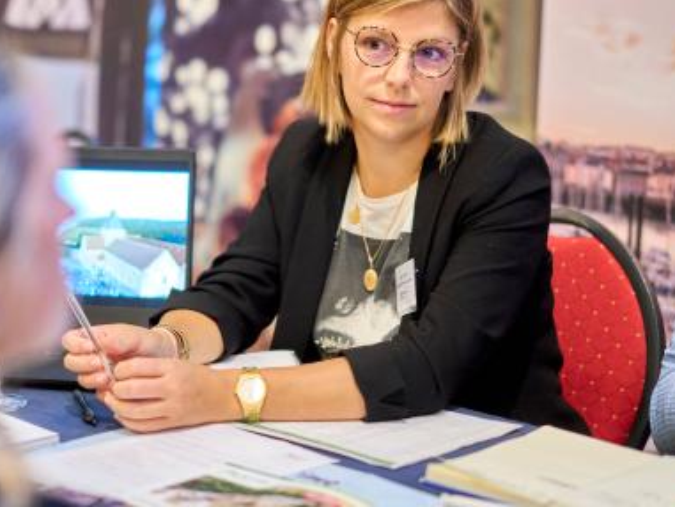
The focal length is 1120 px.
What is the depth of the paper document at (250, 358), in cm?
180.5
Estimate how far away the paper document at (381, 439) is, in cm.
150.6
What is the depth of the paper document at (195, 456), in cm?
137.2
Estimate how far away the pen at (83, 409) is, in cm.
160.6
